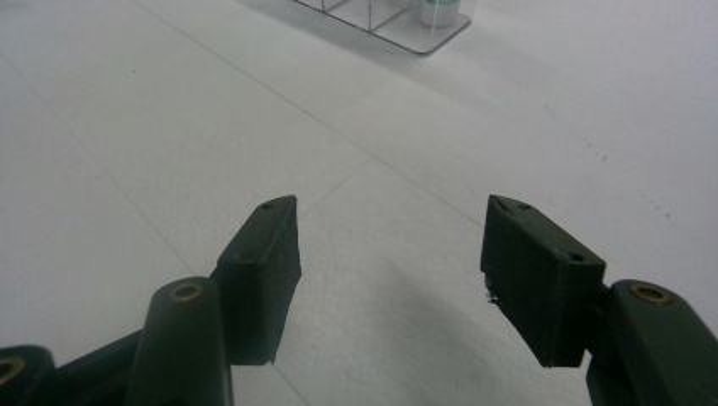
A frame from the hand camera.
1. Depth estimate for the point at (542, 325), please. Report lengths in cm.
7.6cm
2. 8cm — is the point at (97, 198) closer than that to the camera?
no
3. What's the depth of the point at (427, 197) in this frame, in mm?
167mm
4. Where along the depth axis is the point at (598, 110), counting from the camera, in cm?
19.7cm
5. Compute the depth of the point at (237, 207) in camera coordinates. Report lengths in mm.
165mm
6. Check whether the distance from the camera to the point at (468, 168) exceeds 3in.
yes
